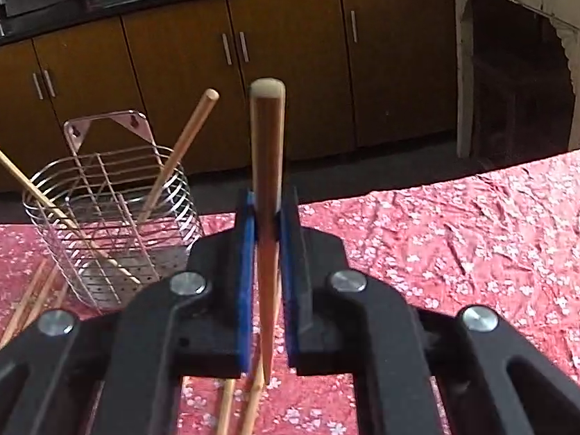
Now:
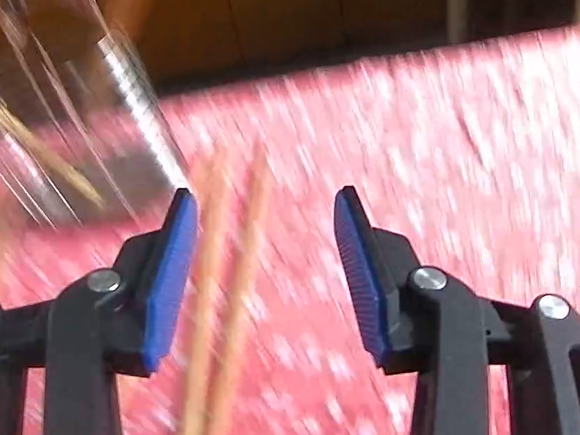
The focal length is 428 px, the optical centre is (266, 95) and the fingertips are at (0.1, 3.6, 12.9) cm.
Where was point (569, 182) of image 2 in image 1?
[537, 283]
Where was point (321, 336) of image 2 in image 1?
[323, 406]
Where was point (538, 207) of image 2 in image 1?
[506, 305]
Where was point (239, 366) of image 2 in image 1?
[256, 426]
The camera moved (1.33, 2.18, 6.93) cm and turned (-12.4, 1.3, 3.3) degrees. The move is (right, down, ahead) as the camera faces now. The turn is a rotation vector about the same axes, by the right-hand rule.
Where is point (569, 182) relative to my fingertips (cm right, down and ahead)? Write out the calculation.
Same point in image 1: (537, 283)
Lens distortion: too large to triangulate
Depth ≈ 24.6 cm
Right of the camera ≈ 21.8 cm
Down from the camera ≈ 6.2 cm
From the fingertips = (right, down, depth) - fingertips = (21.8, 6.2, 24.6) - (0.1, 3.6, 12.9) = (21.7, 2.6, 11.7) cm
Between the fingers? no
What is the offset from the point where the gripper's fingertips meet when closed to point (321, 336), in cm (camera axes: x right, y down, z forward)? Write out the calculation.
Same point in image 1: (323, 406)
Lens distortion: too large to triangulate
Depth ≈ 20.8 cm
Right of the camera ≈ 3.1 cm
Down from the camera ≈ 13.3 cm
From the fingertips = (right, down, depth) - fingertips = (3.1, 13.3, 20.8) - (0.1, 3.6, 12.9) = (3.0, 9.7, 7.9) cm
Between the fingers? no
